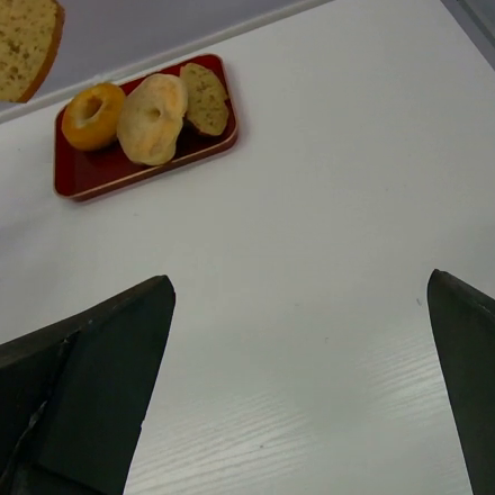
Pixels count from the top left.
Say whether the bread @ [6, 23] is less than 70 cm from the pincer tips.
Yes.
